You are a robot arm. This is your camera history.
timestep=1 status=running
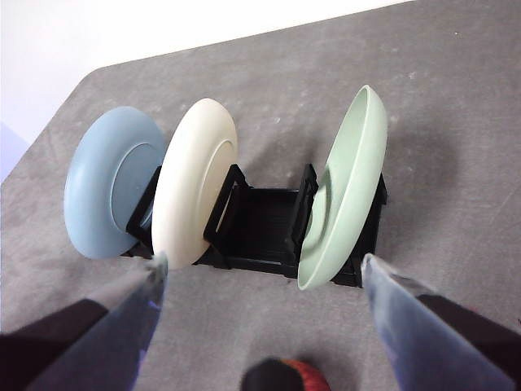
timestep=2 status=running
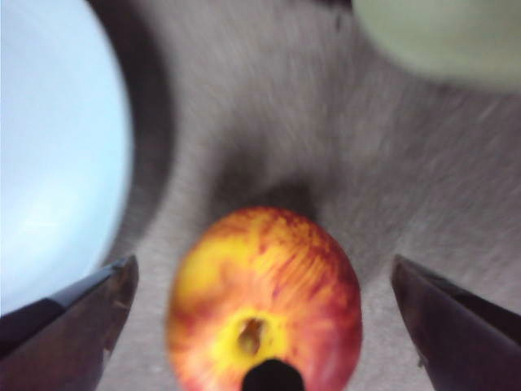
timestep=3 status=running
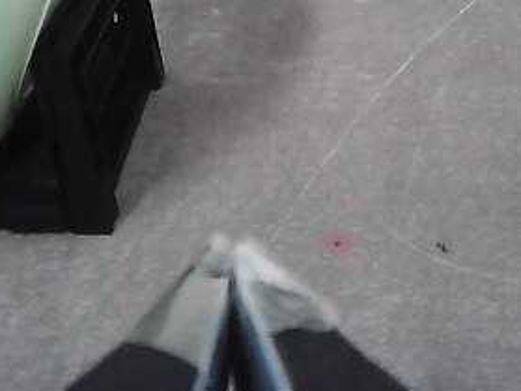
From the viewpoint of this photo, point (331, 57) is 42 cm away.
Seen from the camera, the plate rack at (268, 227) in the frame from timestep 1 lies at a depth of 47 cm.
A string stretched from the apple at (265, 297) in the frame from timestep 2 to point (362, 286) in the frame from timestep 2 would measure 8 cm.
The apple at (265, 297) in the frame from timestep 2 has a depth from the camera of 11 cm.
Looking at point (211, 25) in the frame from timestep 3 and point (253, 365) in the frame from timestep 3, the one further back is point (211, 25) in the frame from timestep 3.
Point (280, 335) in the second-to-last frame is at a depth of 11 cm.
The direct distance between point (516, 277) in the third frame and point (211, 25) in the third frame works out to 23 cm.
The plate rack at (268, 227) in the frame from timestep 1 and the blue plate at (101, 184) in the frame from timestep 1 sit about 20 cm from each other.
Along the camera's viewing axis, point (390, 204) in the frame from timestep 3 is 33 cm out.
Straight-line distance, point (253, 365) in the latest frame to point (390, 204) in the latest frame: 23 cm.
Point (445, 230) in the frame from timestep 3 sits 31 cm from the camera.
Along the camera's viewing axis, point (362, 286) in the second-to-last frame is 18 cm out.
